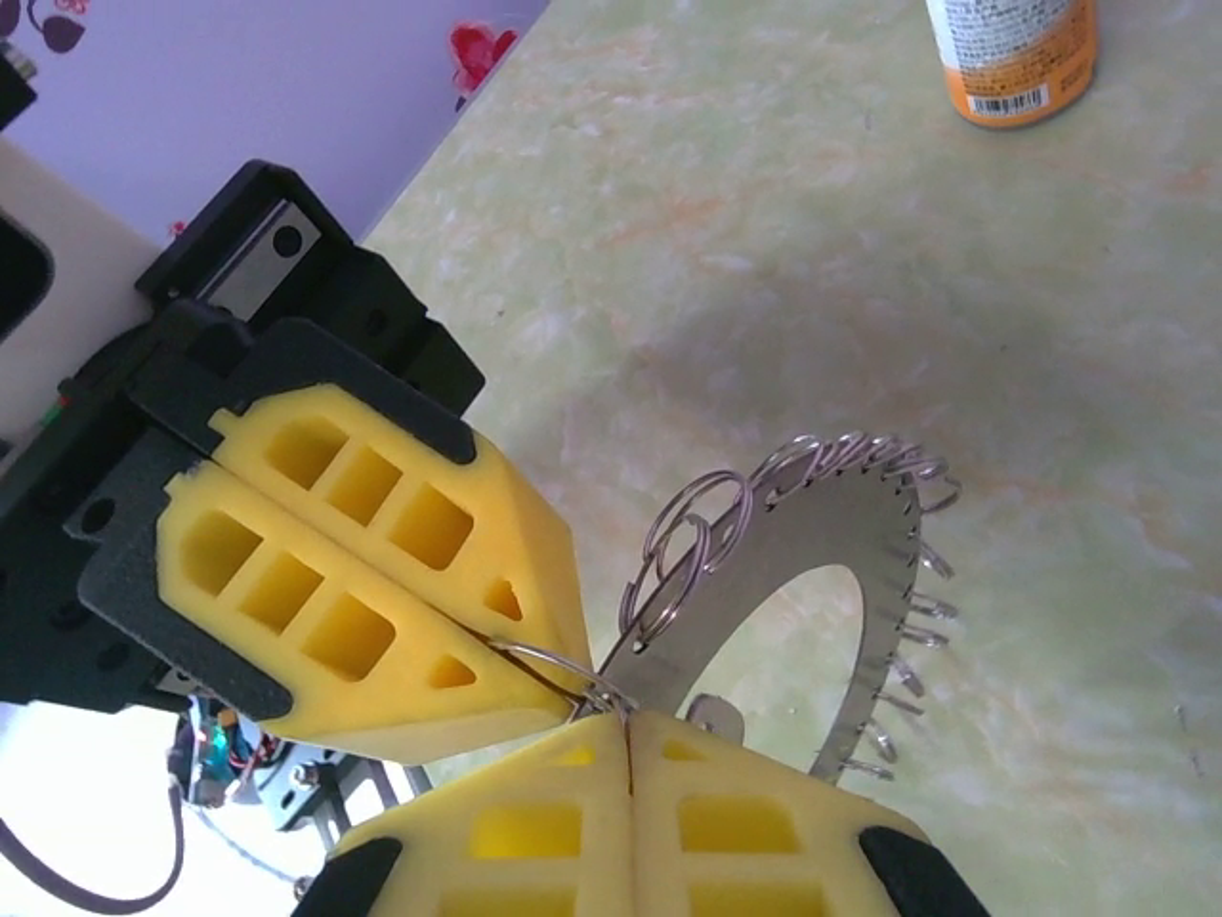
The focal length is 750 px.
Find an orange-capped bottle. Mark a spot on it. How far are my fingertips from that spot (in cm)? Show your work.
Where the fingertips would meet: pixel (630, 751), depth ≈ 9.3 cm
Orange-capped bottle: pixel (1014, 58), depth ≈ 26.4 cm
Ahead = object depth - fingertip depth = 26.4 - 9.3 = 17.1 cm
Right of the fingertips ≈ 14.1 cm
Down from the fingertips ≈ -18.1 cm
Total distance = √(ahead² + right² + down²) = √(17.1² + 14.1² + (-18.1)²) = 28.6 cm
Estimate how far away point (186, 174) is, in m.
0.548
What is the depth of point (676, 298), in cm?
36.2
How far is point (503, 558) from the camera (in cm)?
10.6
